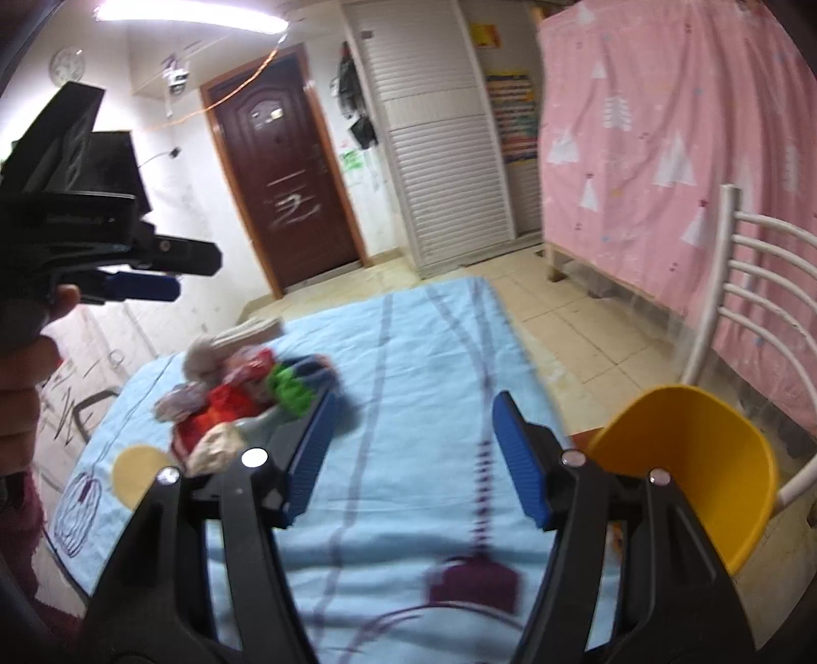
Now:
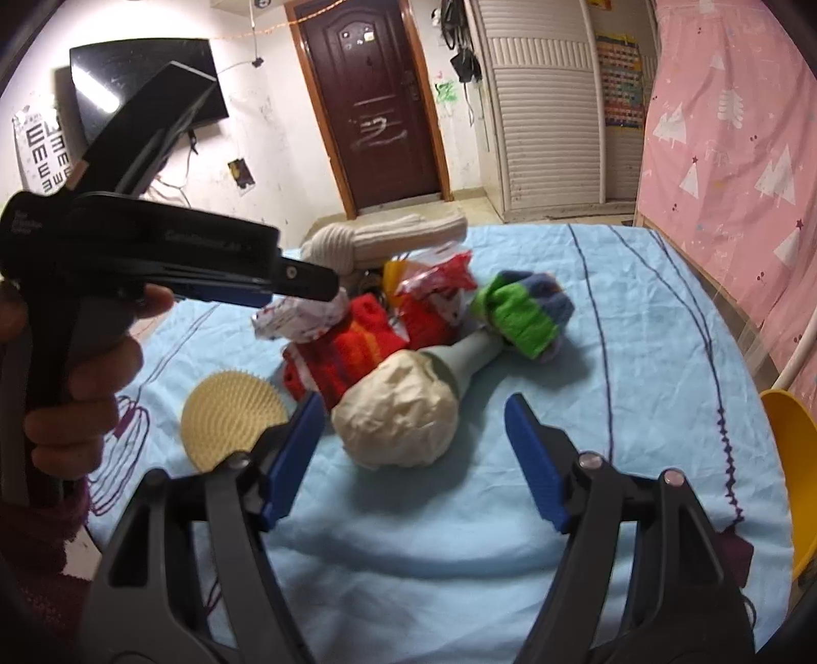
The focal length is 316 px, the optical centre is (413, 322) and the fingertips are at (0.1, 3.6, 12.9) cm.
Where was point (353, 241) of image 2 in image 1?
[212, 346]
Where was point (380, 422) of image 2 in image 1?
[202, 466]
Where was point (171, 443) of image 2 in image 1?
[114, 499]
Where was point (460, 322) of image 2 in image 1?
[269, 398]
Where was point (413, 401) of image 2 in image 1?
[218, 452]
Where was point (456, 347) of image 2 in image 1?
[260, 416]
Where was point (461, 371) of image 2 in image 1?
[254, 432]
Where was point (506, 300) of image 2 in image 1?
[281, 381]
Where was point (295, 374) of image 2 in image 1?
[175, 443]
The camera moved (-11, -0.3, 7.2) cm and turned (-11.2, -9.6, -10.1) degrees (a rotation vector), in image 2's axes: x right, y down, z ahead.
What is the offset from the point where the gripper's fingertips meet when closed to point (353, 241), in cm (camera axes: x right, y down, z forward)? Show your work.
Match in image 1: (212, 346)
Lens distortion: too large to triangulate
Depth ≈ 23.3 cm
Right of the camera ≈ -4.6 cm
Down from the camera ≈ -6.1 cm
Offset = (right, down, depth) − fingertips = (-4.6, -6.1, 23.3) − (0.1, 3.6, 12.9) = (-4.7, -9.7, 10.4) cm
Would closing now pinch that exact spot? no
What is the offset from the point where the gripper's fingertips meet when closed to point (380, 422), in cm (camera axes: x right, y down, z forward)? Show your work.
Match in image 1: (202, 466)
Lens distortion: too large to triangulate
Depth ≈ 12.4 cm
Right of the camera ≈ -1.3 cm
Down from the camera ≈ 4.1 cm
Offset = (right, down, depth) − fingertips = (-1.3, 4.1, 12.4) − (0.1, 3.6, 12.9) = (-1.4, 0.5, -0.5) cm
Would closing now pinch that exact spot? yes
